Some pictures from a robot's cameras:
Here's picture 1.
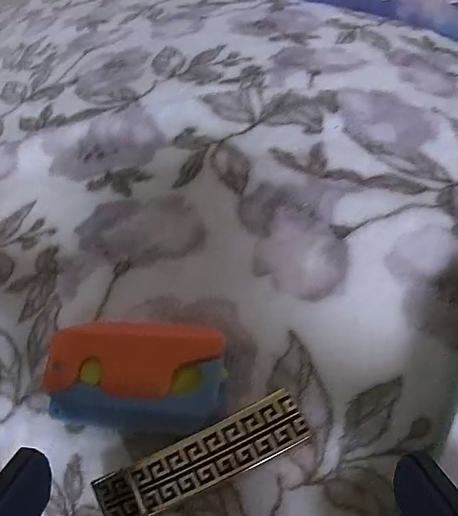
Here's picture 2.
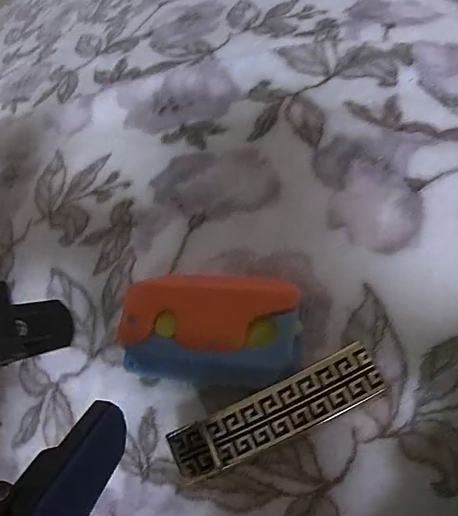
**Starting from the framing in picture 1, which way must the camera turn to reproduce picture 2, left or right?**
left

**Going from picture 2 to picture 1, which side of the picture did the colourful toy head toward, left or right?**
left

